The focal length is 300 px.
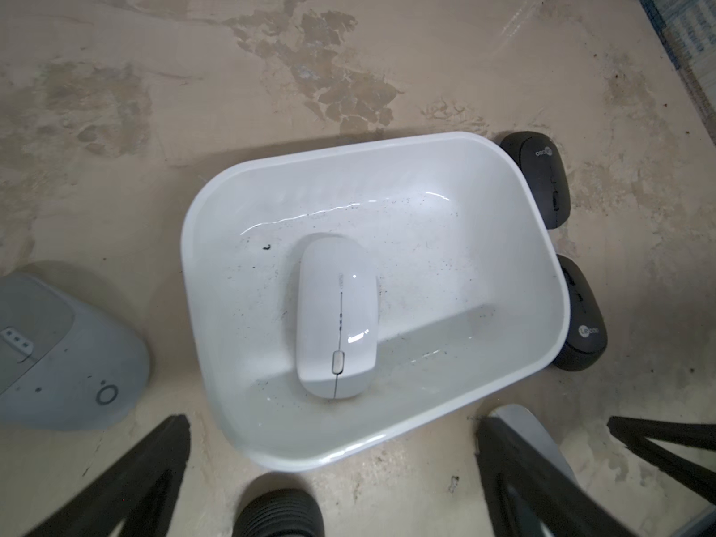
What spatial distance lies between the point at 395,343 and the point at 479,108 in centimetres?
24.9

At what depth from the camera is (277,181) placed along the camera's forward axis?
0.19m

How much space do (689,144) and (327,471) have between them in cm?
56.6

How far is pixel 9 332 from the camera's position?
14.6cm

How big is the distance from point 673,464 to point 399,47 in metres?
0.37

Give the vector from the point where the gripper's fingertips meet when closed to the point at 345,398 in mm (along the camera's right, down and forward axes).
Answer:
(-3, 37, 116)

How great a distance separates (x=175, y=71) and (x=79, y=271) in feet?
0.55

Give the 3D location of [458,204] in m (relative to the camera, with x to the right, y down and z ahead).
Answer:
(0.088, -0.054, 0.276)

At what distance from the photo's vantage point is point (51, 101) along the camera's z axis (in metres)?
0.20

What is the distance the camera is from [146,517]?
76 millimetres

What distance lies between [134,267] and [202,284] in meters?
0.09

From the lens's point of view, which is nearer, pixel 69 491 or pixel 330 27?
pixel 69 491

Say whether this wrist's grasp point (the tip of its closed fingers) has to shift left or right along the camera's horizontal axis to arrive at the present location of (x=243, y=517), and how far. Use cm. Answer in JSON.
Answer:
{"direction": "left", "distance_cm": 6.4}

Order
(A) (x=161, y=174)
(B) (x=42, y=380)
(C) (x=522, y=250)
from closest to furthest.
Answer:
(B) (x=42, y=380) → (A) (x=161, y=174) → (C) (x=522, y=250)

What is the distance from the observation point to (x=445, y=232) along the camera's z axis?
27.6 centimetres

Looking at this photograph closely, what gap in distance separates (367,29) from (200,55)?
0.17 m

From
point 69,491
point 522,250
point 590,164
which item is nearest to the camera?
point 69,491

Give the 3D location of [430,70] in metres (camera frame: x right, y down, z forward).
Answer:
(0.074, -0.194, 0.316)

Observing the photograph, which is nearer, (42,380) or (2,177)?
(42,380)

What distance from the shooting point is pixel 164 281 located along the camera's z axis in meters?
0.20

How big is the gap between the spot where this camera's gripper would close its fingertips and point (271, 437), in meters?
0.09

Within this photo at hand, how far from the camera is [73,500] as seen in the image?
0.06 metres

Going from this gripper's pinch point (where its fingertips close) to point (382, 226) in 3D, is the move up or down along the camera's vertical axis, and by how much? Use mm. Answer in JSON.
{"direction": "up", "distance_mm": 82}

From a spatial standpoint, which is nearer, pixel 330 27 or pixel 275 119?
pixel 275 119

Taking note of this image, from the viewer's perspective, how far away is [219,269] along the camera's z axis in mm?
210

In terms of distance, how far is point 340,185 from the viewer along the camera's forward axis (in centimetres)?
22.3

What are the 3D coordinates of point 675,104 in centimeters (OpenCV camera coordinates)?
(42.0, -20.5, 42.8)
